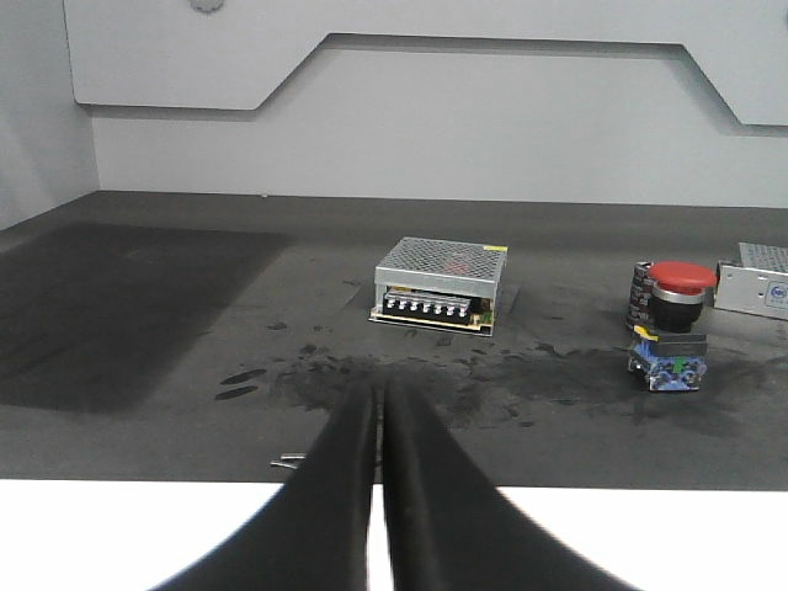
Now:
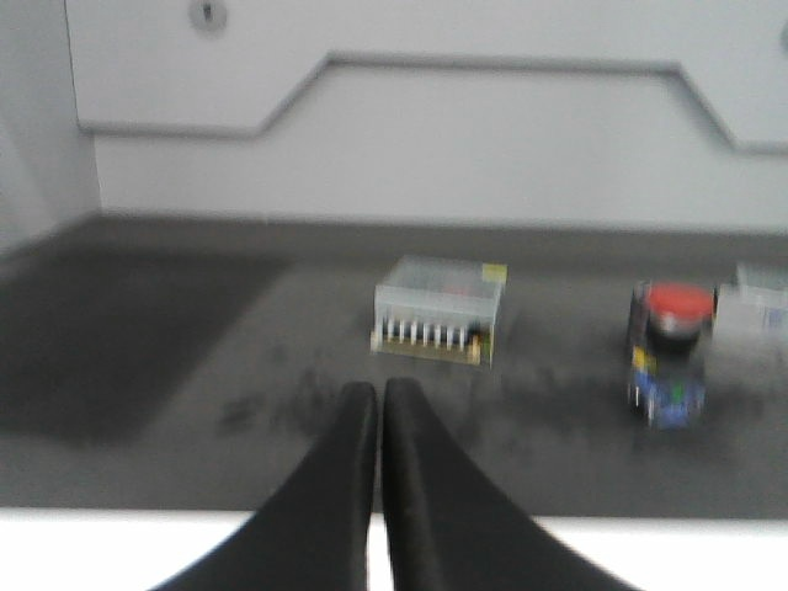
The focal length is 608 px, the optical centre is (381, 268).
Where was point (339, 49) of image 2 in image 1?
[338, 23]
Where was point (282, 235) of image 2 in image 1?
[281, 213]
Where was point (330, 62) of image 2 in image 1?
[329, 35]
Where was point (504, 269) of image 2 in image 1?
[504, 250]
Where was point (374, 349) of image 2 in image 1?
[374, 323]
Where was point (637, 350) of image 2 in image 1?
[638, 325]
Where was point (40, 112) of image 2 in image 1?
[35, 87]
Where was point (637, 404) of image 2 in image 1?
[637, 377]
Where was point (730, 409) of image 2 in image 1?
[731, 381]
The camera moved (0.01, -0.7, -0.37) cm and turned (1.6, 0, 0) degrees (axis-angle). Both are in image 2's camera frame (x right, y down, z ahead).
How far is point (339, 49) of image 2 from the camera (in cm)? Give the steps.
Same point in image 1: (338, 23)
Lens distortion: small
Without the rotation = (338, 23) rotated by (-1.6, 0, 0) degrees = (338, 43)
Shift in y = 43 − 49 = -6 px, too small to triangulate
Depth by eye ≈ 87.6 cm
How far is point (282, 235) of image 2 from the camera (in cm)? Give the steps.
Same point in image 1: (281, 213)
Lens distortion: small
Without the rotation = (281, 213) rotated by (-1.6, 0, 0) degrees = (281, 230)
Shift in y = 230 − 235 = -5 px, too small to triangulate
Depth by eye ≈ 84.0 cm
